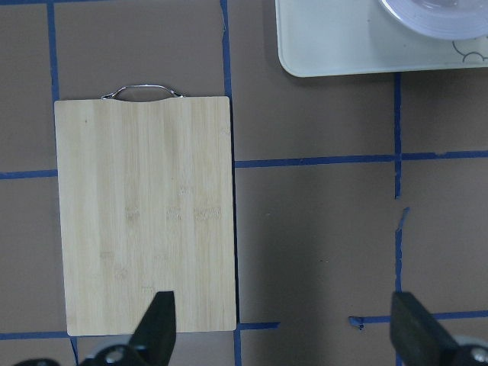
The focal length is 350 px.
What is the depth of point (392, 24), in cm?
49.3
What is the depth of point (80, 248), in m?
0.50
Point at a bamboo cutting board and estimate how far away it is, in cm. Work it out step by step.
Pixel: (145, 168)
Edges: (60, 218), (233, 212)
Apparent size = √((233 - 60)² + (218 - 212)²) = 173 px
Real size ≈ 24.2 cm
Distance from the camera = focal length · real size / apparent size = 350 · 24.2 / 173 = 49.0 cm
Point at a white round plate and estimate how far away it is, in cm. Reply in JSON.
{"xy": [444, 19], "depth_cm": 49.2}
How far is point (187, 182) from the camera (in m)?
0.49
